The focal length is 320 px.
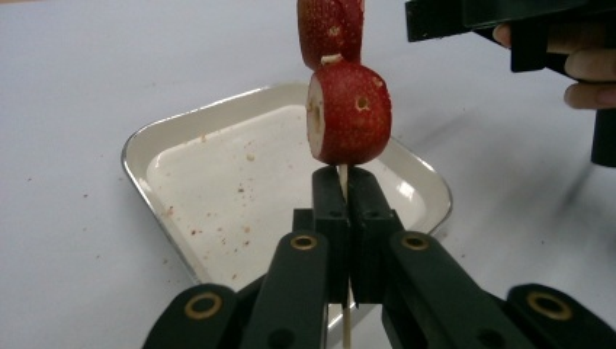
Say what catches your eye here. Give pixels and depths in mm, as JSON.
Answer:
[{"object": "thin wooden skewer", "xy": [342, 173], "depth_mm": 96}, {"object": "small metal tray", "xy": [218, 131], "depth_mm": 214}, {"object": "lowest", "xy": [349, 109], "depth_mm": 86}]

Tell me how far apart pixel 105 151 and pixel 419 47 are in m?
0.346

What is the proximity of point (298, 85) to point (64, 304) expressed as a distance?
191mm

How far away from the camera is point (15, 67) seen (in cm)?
23.0

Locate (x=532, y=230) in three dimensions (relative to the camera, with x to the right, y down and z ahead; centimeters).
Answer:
(14.6, 3.6, 20.4)

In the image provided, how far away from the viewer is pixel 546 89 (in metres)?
0.352

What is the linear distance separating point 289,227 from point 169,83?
15.9 centimetres

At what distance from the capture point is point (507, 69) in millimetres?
375

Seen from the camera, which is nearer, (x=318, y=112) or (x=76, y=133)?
(x=318, y=112)

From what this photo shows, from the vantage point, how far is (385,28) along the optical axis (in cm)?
40.0

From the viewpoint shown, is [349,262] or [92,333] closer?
[349,262]

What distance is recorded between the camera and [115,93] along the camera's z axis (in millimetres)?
228

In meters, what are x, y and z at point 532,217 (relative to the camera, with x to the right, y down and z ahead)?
(0.152, 0.029, 0.212)

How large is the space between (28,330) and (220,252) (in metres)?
0.077

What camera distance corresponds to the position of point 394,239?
0.072m

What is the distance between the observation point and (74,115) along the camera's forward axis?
20.6 cm

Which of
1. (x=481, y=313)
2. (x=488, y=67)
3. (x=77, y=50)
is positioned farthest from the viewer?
(x=488, y=67)

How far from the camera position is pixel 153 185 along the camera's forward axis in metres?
0.176
